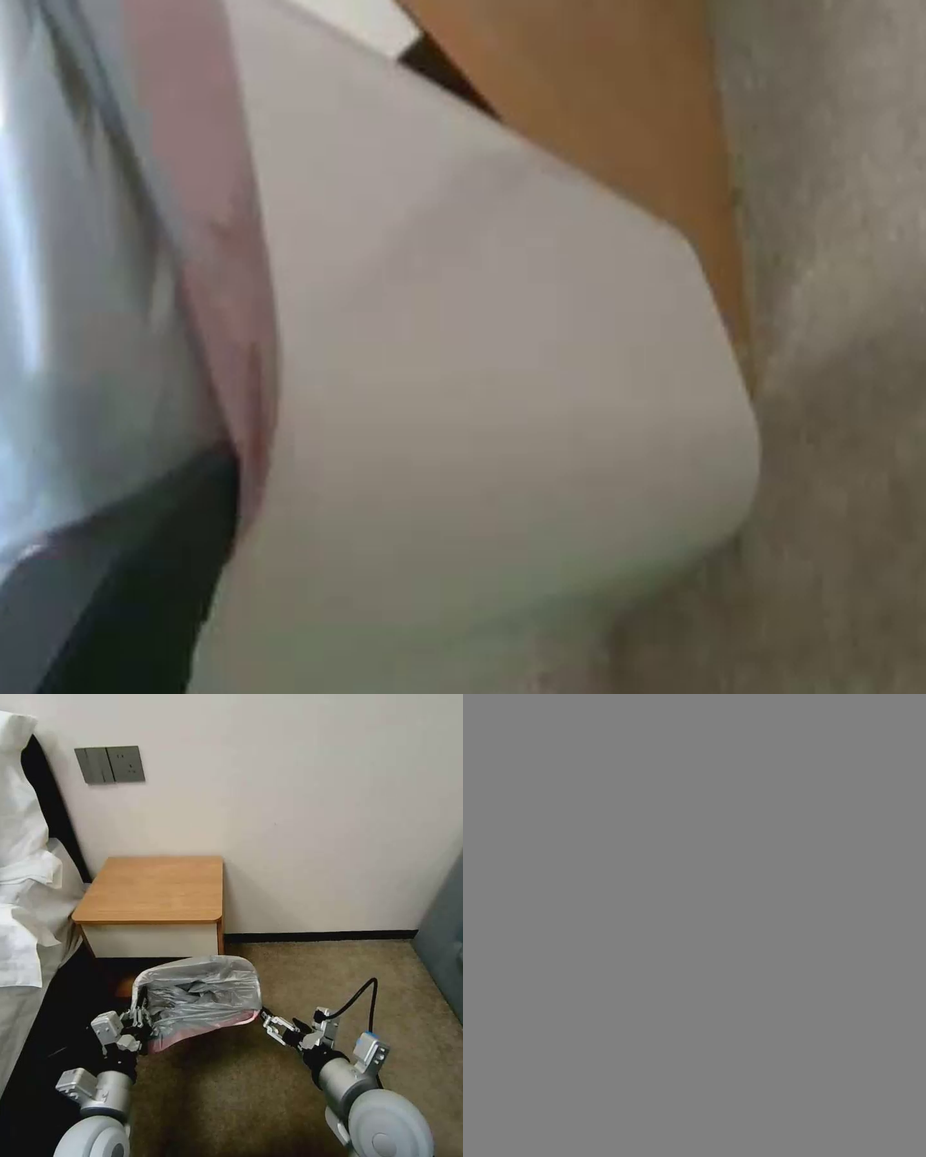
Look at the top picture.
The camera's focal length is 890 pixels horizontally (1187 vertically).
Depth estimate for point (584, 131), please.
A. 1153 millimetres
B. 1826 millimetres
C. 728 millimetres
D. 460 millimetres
D

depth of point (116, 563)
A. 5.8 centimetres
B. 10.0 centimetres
B

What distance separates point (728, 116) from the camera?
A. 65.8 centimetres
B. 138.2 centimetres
A

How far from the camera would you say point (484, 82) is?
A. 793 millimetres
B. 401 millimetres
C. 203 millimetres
B

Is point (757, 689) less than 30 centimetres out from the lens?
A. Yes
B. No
B

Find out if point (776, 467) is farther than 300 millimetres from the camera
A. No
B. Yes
B

